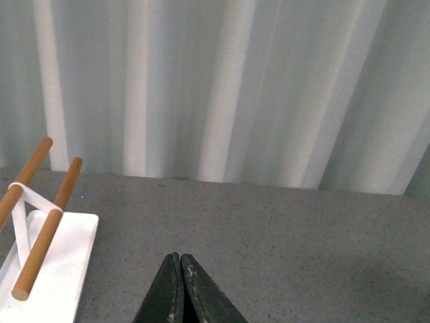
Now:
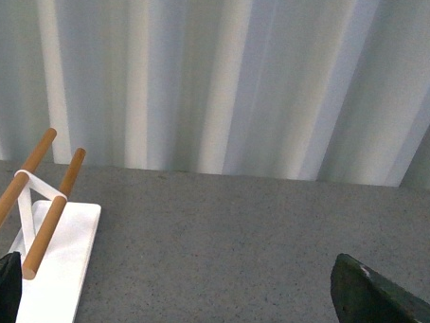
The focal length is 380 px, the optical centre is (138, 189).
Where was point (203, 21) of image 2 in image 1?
[204, 26]
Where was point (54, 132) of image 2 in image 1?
[50, 141]
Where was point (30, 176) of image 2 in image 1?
[25, 189]
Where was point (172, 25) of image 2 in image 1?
[172, 30]
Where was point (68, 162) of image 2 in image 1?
[65, 170]
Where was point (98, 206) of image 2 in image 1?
[96, 217]
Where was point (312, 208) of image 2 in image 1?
[315, 218]
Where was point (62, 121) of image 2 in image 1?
[60, 128]
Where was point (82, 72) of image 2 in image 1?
[80, 78]
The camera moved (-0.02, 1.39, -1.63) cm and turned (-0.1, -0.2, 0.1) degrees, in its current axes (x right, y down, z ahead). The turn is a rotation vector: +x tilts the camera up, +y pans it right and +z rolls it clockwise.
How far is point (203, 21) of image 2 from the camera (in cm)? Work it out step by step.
Same point in image 1: (204, 26)
Lens distortion: small
With the camera's turn undone = (204, 26) rotated by (0.1, 0.2, -0.1) degrees = (205, 25)
Disparity in y = 25 - 21 = 4 px, too small to triangulate
Depth: about 58.9 cm
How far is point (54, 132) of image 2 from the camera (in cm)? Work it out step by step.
Same point in image 1: (50, 141)
Lens distortion: small
With the camera's turn undone = (50, 141) rotated by (0.1, 0.2, -0.1) degrees = (51, 141)
Disparity in y = 141 - 132 = 9 px, too small to triangulate
Depth: about 52.0 cm
